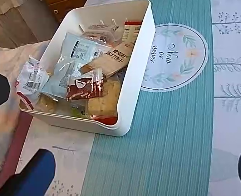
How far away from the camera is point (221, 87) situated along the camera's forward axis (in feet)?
1.300

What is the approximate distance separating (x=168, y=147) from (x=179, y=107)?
82mm

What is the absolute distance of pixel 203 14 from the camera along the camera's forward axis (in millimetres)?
513

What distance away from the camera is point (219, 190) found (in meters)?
0.307

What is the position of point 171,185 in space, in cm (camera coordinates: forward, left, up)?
(34.3, -8.4, -14.9)

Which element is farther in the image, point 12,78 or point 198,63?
point 12,78

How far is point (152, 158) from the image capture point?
1.250 ft

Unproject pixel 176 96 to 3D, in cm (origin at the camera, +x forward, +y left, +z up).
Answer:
(42.5, -11.1, 0.2)

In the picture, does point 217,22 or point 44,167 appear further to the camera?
point 217,22

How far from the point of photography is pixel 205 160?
0.342m

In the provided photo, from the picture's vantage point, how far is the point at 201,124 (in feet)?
1.233

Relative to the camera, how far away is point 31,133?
1.708 feet

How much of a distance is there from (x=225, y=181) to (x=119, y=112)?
21.2 cm

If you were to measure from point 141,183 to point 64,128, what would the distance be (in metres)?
0.219

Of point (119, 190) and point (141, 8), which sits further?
point (141, 8)

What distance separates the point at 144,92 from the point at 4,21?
1.604 meters

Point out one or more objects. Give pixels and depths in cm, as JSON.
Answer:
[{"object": "white bin", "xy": [142, 40], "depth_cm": 44.2}, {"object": "dark red packet", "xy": [85, 88], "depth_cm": 40.6}]

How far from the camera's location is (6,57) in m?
1.006
